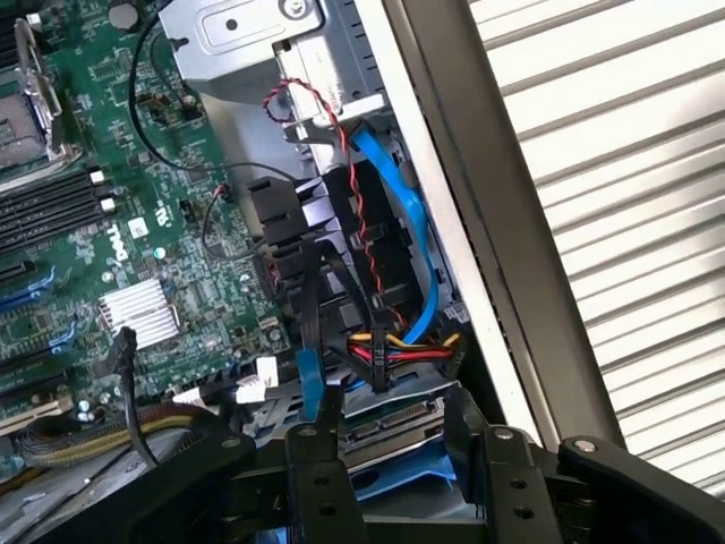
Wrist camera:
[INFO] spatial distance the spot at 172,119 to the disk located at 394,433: 0.27 metres.
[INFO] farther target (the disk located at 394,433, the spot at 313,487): The disk located at 394,433.
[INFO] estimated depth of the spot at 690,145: 0.36 metres.
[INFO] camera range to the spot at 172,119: 0.32 metres.
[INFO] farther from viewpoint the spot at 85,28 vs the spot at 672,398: The spot at 672,398.
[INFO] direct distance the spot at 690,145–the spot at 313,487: 0.42 metres.
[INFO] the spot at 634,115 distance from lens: 0.36 metres.
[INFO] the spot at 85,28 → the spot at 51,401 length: 0.27 metres.
